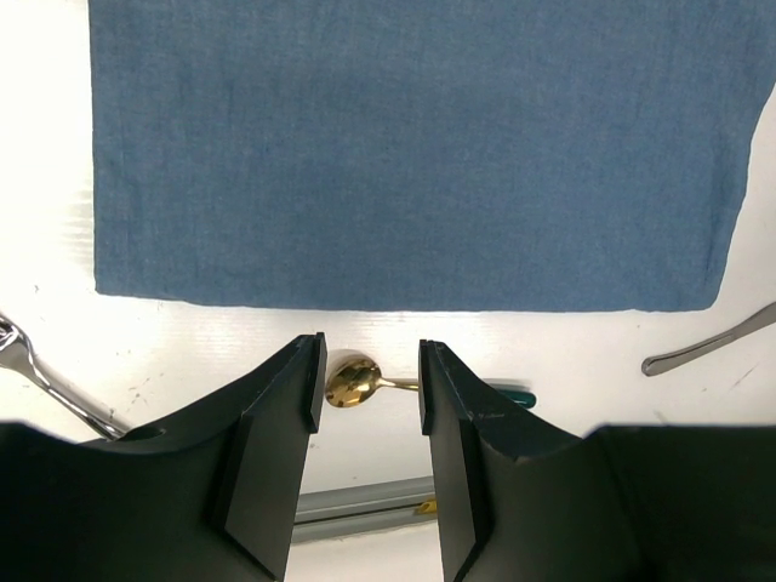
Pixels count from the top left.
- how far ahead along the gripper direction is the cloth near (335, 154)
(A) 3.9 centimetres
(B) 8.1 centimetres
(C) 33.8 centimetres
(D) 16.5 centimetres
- (D)
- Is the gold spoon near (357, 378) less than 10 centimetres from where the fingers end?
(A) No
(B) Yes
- (A)
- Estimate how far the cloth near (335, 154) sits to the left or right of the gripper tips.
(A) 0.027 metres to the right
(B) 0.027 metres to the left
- (B)
